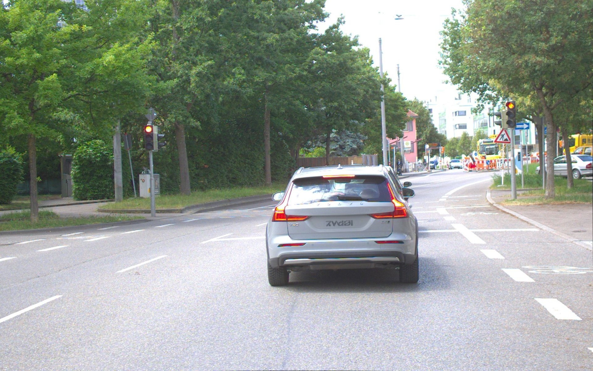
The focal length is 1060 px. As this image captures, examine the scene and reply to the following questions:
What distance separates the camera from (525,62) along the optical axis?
29725 mm

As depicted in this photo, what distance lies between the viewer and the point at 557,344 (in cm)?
902

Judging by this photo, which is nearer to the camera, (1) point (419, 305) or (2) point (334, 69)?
(1) point (419, 305)

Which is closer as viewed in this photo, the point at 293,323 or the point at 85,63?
the point at 293,323

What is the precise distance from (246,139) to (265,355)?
53.9m

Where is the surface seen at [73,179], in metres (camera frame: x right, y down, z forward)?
(-12.93, -0.12, 61.78)

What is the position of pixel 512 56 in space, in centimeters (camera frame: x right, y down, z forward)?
(616, -353, 2994)

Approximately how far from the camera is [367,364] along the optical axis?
321 inches

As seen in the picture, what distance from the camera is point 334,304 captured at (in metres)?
11.4

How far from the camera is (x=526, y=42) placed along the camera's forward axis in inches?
1187

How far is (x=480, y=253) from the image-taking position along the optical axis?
17.2 meters

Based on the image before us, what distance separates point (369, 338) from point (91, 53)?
81.1 feet

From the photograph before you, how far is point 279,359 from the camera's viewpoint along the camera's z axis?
27.3 feet

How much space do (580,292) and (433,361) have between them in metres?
4.92

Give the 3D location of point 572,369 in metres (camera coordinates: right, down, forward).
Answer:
(2.12, 1.42, 8.08)

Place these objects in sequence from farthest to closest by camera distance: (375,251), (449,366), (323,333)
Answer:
(375,251) → (323,333) → (449,366)

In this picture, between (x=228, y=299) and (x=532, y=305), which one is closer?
(x=532, y=305)

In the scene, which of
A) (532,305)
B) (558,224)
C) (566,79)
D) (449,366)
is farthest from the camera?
(566,79)

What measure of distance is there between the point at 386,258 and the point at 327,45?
44.5m

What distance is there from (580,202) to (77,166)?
37416 millimetres

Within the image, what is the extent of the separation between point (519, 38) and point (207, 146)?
28.9 meters

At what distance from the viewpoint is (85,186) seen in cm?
5151

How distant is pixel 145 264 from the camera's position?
18057 mm
